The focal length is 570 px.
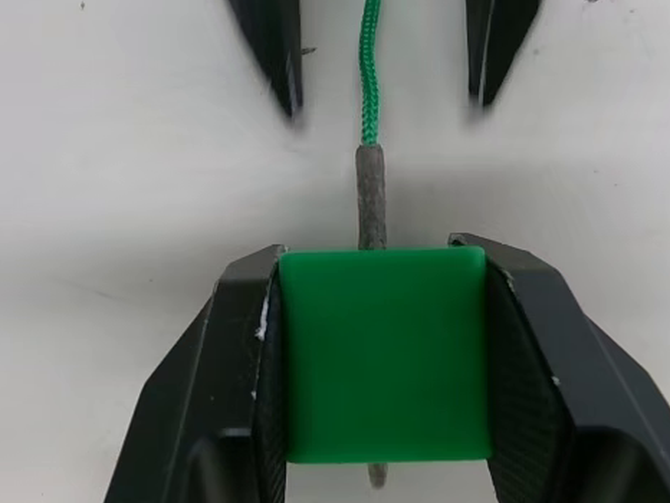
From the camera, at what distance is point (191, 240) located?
0.332ft

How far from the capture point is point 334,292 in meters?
0.08

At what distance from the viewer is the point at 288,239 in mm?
101

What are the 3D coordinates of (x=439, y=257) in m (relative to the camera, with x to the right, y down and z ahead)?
(0.014, 0.001, 0.079)

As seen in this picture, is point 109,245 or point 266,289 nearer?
point 266,289

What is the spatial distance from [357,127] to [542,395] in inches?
2.29

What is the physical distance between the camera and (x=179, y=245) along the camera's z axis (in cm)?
10.1

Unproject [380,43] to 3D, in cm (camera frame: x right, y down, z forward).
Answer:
(0.8, -3.9, 10.3)

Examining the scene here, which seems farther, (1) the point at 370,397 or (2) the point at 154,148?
(2) the point at 154,148

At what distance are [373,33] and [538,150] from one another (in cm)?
3.7

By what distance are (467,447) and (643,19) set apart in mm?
86

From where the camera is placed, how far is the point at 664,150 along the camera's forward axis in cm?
10.5

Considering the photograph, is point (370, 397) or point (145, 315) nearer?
point (370, 397)

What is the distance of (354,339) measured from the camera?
78mm

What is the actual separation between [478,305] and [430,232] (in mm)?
25

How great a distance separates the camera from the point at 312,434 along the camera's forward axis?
79mm

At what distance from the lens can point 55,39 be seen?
102 mm
